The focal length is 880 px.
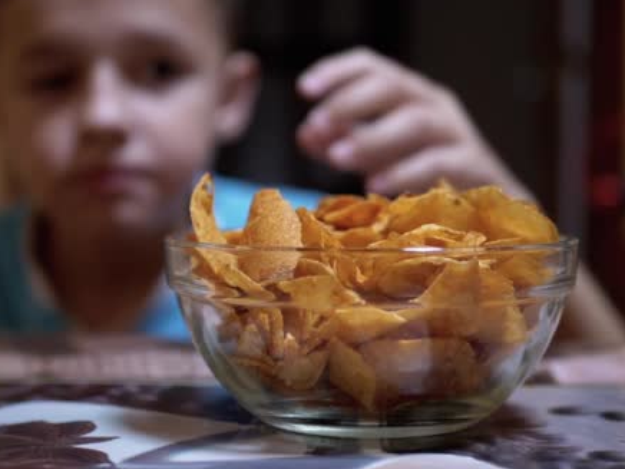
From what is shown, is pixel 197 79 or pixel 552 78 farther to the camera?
pixel 552 78

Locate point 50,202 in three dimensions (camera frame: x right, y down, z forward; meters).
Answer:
(-0.33, -0.04, 1.12)

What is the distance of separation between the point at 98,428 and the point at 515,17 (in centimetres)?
289

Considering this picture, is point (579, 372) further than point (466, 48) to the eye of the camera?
No

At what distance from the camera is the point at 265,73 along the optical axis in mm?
3316

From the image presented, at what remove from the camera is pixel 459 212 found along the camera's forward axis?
433 millimetres

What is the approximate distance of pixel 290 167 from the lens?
3.40 m

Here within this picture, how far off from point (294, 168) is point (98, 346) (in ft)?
8.84

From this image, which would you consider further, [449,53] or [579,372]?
[449,53]

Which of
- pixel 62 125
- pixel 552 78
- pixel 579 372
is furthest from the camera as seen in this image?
pixel 552 78

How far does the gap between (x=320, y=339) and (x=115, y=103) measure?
2.16 feet

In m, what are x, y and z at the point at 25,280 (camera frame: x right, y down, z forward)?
(-0.41, 0.07, 1.25)

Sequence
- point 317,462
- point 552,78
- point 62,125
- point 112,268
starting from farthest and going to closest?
point 552,78, point 112,268, point 62,125, point 317,462

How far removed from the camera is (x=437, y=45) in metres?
3.28

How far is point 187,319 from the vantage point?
45 cm

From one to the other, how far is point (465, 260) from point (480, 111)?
289 cm

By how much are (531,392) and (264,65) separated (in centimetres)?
291

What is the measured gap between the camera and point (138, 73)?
40.6 inches

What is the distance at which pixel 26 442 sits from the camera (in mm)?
414

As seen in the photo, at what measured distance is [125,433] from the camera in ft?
1.40

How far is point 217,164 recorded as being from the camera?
3.40m

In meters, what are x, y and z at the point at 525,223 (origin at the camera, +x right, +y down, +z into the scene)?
(0.10, -0.01, 0.42)

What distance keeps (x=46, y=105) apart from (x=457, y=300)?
77 cm
